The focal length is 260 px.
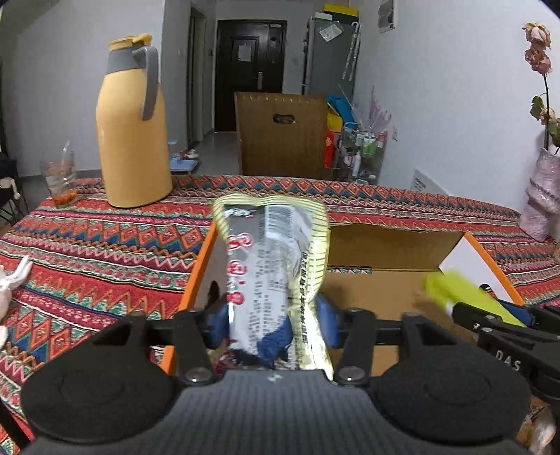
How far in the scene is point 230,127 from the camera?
4387 mm

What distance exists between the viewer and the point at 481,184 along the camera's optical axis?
2.729ft

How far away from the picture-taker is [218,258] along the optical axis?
24.9cm

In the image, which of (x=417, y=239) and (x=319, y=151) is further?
(x=319, y=151)

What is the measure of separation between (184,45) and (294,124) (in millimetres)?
2556

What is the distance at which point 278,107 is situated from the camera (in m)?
0.975

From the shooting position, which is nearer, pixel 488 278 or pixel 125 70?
pixel 488 278

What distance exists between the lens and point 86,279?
0.266 m

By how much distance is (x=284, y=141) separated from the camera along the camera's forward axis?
1.018 metres

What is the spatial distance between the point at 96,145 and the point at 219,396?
316.3cm

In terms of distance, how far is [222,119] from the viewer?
4.301 metres

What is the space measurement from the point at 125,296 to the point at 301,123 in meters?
0.961

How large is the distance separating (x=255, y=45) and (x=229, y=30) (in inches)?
21.12

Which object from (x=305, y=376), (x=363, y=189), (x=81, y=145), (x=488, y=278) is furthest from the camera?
(x=81, y=145)

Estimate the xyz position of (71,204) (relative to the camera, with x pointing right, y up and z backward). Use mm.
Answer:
(-430, 62, -426)

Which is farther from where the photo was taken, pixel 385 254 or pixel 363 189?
pixel 363 189

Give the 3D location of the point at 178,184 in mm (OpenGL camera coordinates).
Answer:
(-205, 104, -517)

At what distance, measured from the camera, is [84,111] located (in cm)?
206.8

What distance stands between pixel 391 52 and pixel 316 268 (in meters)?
2.163

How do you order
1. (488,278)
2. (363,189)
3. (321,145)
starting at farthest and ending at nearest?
(321,145)
(363,189)
(488,278)

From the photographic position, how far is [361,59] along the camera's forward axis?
7.192 feet

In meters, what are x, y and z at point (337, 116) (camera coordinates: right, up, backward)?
(0.607, 1.173, -2.367)

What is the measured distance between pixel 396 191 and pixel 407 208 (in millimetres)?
63
